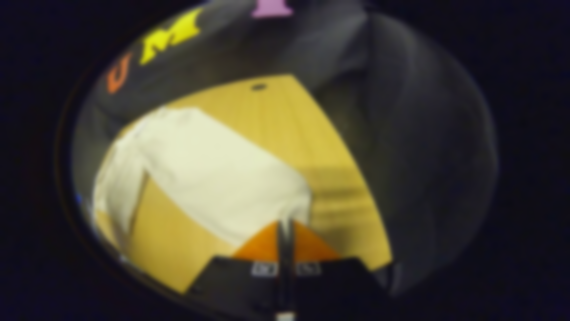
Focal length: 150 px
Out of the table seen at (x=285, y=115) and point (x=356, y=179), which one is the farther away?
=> The table seen at (x=285, y=115)
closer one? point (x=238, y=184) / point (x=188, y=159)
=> Point (x=238, y=184)
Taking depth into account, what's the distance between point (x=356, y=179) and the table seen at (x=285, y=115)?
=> 0.193 m
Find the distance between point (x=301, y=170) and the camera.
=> 0.187 m
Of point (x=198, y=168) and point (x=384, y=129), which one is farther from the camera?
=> Point (x=384, y=129)
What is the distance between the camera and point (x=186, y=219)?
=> 0.145 m
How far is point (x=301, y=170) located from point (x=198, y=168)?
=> 0.161 m
